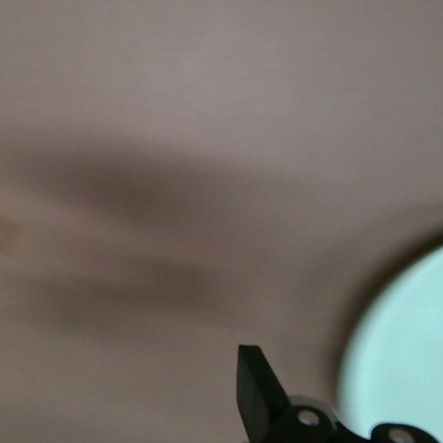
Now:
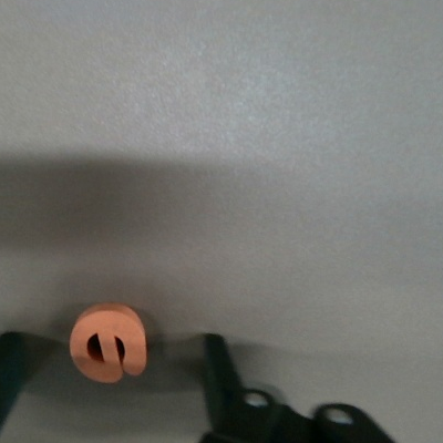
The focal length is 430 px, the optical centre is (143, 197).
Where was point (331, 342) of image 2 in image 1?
[27, 151]
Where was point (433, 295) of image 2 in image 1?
[87, 132]
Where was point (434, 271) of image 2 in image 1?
[89, 118]
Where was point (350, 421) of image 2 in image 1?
on the gripper
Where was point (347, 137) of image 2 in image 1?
[43, 29]
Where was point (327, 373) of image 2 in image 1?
[23, 170]
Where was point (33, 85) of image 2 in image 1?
out of view
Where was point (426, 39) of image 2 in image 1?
out of view
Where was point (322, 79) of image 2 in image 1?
out of view
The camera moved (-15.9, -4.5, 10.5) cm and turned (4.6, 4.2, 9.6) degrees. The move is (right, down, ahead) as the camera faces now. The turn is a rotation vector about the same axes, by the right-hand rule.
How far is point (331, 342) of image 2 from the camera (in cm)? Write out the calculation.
Match in image 1: (27, 151)
Lens distortion: small
Without the rotation = (27, 151) rotated by (-4.6, -4.2, -9.6) degrees = (-10, 208)
Shift in x = -10 - 331 = -341 px
Pixels from centre = -10 - 143 = -153 px
Depth = (focal length * move right - pixels from centre * move ahead) / shift = (430 * (-15.9) - (-153) * 10.5) / (-341) = (-6837 - (-1606.5)) / (-341) = -5230.5 / (-341) = 15.3 cm
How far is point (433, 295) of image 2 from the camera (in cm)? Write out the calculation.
Match in image 1: (87, 132)
Lens distortion: small
Without the rotation = (87, 132) rotated by (-4.6, -4.2, -9.6) degrees = (48, 179)
Shift in x = 48 - 433 = -385 px
Pixels from centre = 48 - 143 = -95 px
Depth = (focal length * move right - pixels from centre * move ahead) / shift = (430 * (-15.9) - (-95) * 10.5) / (-385) = (-6837 - (-997.5)) / (-385) = -5839.5 / (-385) = 15.2 cm
